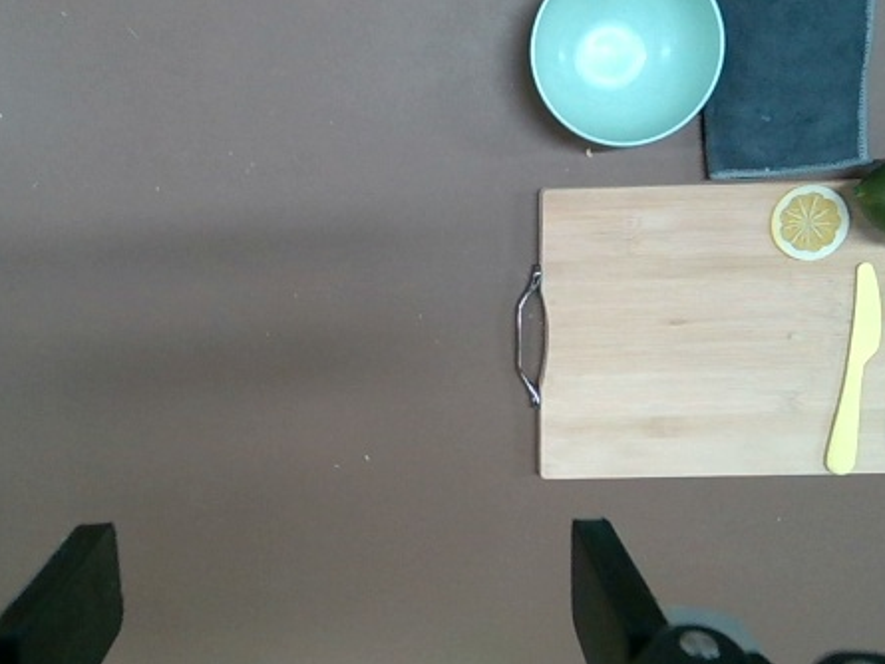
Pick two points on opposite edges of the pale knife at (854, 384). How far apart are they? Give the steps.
Actual size ≈ 16.9 cm
Endpoints: (840, 474), (874, 268)
Apparent size = √((874 - 840)² + (474 - 268)²) = 209 px
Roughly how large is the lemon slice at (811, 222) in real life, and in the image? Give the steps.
Actual size ≈ 5.7 cm
Endpoints: (772, 222), (848, 222)
Apparent size = 848 - 772 = 76 px
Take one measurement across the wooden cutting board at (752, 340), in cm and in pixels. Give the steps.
Actual size ≈ 23.6 cm
Endpoints: (750, 184), (755, 474)
Apparent size = √((755 - 750)² + (474 - 184)²) = 290 px
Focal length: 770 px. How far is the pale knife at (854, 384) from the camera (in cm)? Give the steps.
Depth = focal length · actual size / apparent size = 770 · 16.9 / 209 = 62.3 cm
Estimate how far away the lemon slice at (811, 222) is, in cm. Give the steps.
Depth = focal length · actual size / apparent size = 770 · 5.7 / 76 = 57.8 cm
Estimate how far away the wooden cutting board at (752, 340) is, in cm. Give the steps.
Depth = focal length · actual size / apparent size = 770 · 23.6 / 290 = 62.7 cm
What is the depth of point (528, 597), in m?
0.656
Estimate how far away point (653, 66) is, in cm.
56.8
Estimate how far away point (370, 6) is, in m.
0.579
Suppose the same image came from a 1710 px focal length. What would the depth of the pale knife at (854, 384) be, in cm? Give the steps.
Depth = focal length · actual size / apparent size = 1710 · 16.9 / 209 = 138.3 cm
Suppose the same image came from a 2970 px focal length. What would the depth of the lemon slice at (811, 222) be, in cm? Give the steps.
Depth = focal length · actual size / apparent size = 2970 · 5.7 / 76 = 222.8 cm
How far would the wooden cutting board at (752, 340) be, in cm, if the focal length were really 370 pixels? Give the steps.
Depth = focal length · actual size / apparent size = 370 · 23.6 / 290 = 30.1 cm
